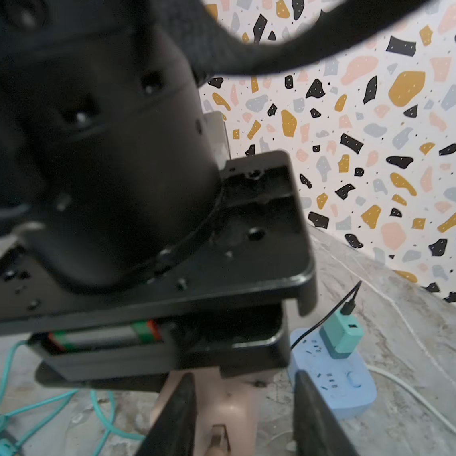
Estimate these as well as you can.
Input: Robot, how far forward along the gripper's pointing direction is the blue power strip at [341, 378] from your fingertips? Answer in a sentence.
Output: The gripper's remaining advance to be level with the blue power strip at [341, 378] is 15.1 centimetres.
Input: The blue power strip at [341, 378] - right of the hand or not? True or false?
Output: True.
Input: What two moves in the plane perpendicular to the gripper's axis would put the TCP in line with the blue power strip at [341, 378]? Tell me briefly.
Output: Shift 11.0 centimetres right and 19.7 centimetres down.
